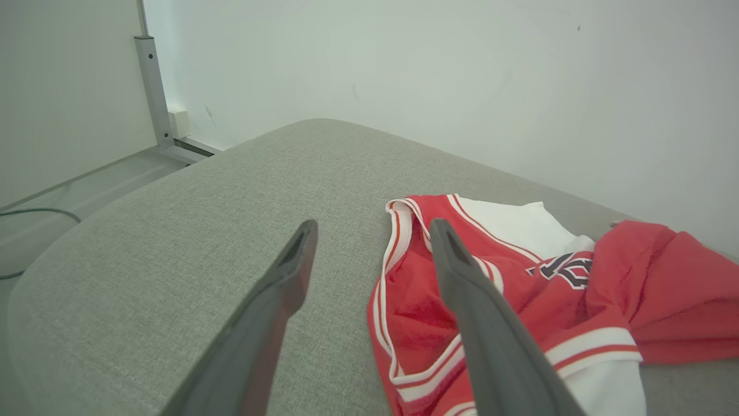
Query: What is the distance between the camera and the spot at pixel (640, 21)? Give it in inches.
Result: The depth is 17.7 in.
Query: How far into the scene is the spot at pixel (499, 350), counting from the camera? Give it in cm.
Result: I'd say 6.1 cm.
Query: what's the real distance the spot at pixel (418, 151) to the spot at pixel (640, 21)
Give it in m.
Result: Close to 0.450 m.
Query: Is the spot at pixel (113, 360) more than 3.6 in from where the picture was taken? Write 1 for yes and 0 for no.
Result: 1
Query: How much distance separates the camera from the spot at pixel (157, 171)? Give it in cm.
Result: Its depth is about 83.7 cm.
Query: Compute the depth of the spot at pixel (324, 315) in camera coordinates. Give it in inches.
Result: Looks like 7.9 in.
